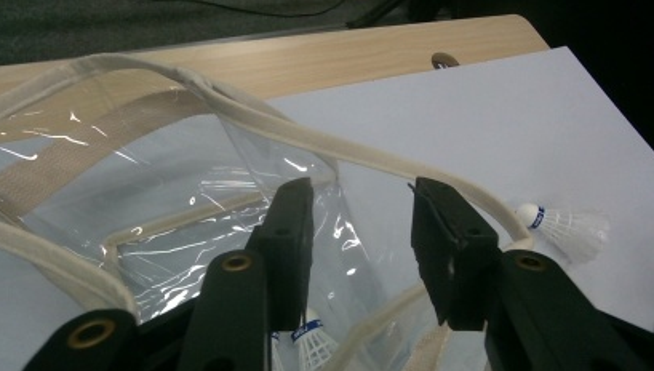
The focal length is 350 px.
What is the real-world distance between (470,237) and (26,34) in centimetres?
141.7

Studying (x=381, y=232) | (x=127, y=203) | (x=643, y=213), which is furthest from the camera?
(x=643, y=213)

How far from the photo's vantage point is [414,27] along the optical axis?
51.5cm

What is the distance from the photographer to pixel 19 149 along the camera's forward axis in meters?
0.280

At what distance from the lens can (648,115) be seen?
65.6cm

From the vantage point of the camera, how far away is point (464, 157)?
405 mm

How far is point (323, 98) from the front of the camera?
38.2 centimetres

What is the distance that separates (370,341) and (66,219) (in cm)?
25.9

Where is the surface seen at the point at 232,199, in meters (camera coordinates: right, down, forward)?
(-0.083, 0.012, 0.308)

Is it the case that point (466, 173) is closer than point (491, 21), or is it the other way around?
point (466, 173)

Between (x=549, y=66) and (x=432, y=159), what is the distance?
310 mm

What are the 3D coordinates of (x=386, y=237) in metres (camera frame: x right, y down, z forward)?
(0.057, 0.050, 0.335)

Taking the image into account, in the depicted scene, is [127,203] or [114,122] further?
[127,203]

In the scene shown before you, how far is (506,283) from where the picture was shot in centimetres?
6.7

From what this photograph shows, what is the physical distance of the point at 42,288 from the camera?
0.821 ft

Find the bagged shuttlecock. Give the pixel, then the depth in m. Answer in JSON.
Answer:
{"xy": [314, 341], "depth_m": 0.260}

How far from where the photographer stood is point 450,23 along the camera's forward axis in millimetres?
546

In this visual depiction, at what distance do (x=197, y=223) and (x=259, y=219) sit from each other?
52mm
